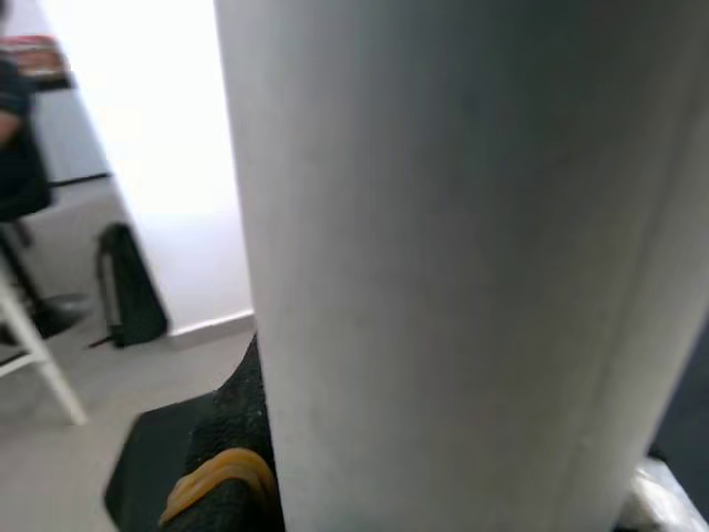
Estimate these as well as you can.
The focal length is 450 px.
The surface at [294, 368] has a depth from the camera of 5.7 centimetres.
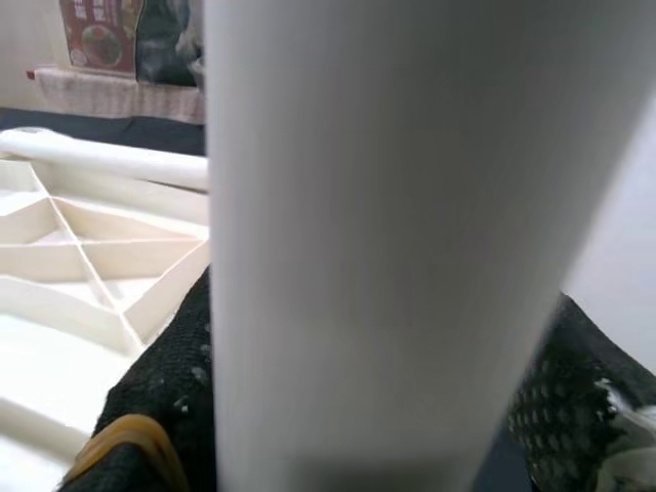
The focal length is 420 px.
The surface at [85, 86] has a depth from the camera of 95.8 centimetres.
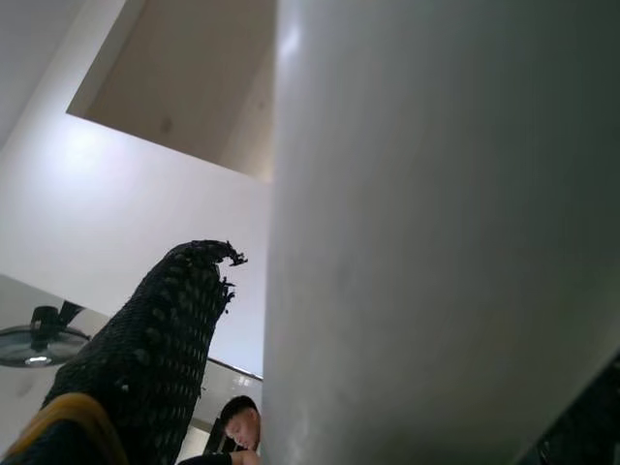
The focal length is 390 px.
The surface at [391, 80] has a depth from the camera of 6.3 centimetres.
